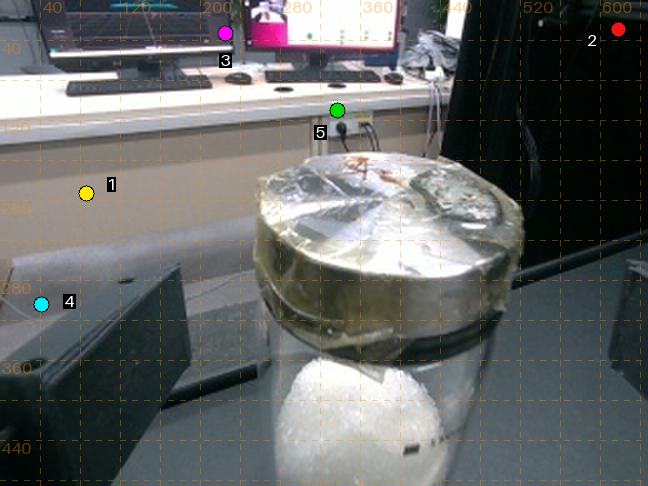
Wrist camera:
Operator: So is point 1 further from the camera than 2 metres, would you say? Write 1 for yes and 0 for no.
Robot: 0
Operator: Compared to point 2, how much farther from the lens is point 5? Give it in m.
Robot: 0.55
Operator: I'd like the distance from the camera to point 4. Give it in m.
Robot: 1.76
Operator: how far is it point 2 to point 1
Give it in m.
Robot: 1.57
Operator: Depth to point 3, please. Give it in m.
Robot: 1.83
